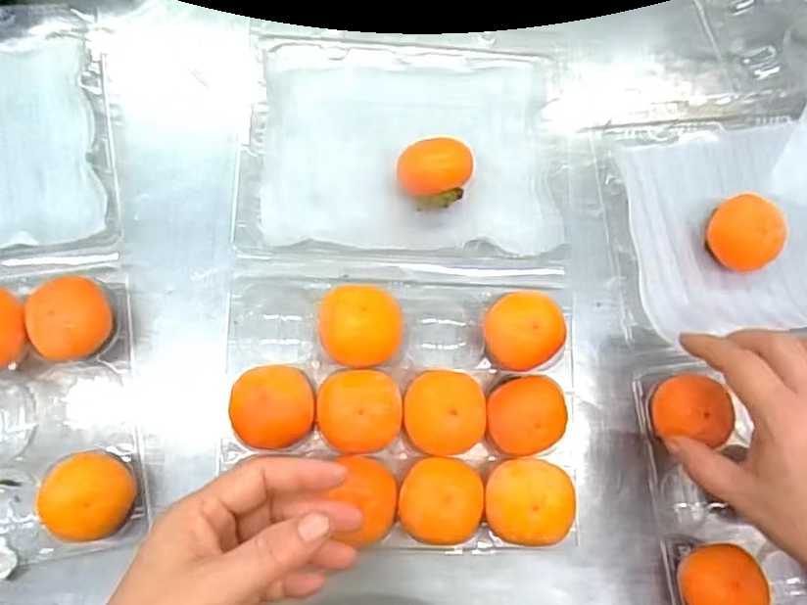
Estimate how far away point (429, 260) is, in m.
0.398
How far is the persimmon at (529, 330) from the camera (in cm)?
42.7
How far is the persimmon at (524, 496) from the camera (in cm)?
41.0
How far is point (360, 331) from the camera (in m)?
0.401
